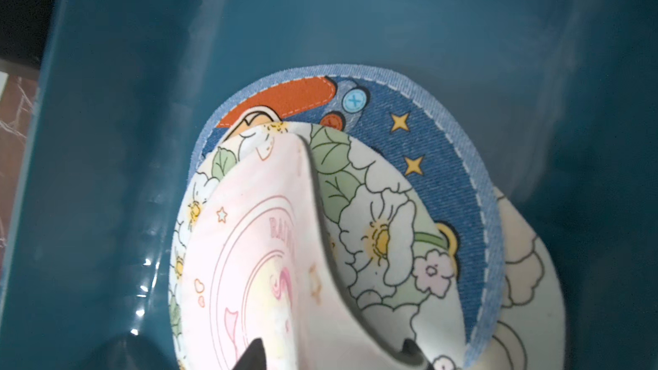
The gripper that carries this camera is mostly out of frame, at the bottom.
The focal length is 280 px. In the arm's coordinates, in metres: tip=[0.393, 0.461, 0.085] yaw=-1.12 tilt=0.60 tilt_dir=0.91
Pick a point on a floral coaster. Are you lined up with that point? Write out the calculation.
Floral coaster: at (378, 224)
Where the gripper would land if lowered vertically: (353, 316)
Offset right in the picture ≈ 0.011 m
Offset up in the picture ≈ 0.039 m
Picture right, in the arm's axes = (cos(yaw), sin(yaw)) = (cos(-1.12), sin(-1.12)) = (0.436, -0.900)
Picture up, in the arm's axes = (-sin(yaw), cos(yaw)) = (0.900, 0.436)
Move = offset right * picture right + offset up * picture up = 0.011 * (0.436, -0.900) + 0.039 * (0.900, 0.436) = (0.040, 0.007) m
Target = tip + move = (0.393, 0.461) + (0.040, 0.007) = (0.433, 0.468) m
Length of the move = sqrt(0.040^2 + 0.007^2) = 0.041 m
Lined up (within 0.02 m)? 0.041 >= 0.02, so no
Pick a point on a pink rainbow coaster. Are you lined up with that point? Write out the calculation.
Pink rainbow coaster: at (248, 271)
Where the gripper would land if lowered vertically: (353, 316)
Offset right in the picture ≈ -0.057 m
Offset up in the picture ≈ 0.015 m
Picture right, in the arm's axes = (cos(yaw), sin(yaw)) = (cos(-1.12), sin(-1.12)) = (0.436, -0.900)
Picture up, in the arm's axes = (-sin(yaw), cos(yaw)) = (0.900, 0.436)
Move = offset right * picture right + offset up * picture up = -0.057 * (0.436, -0.900) + 0.015 * (0.900, 0.436) = (-0.011, 0.058) m
Target = tip + move = (0.393, 0.461) + (-0.011, 0.058) = (0.382, 0.519) m
Length of the move = sqrt((-0.011)^2 + 0.058^2) = 0.059 m
Lined up (within 0.02 m)? 0.059 >= 0.02, so no
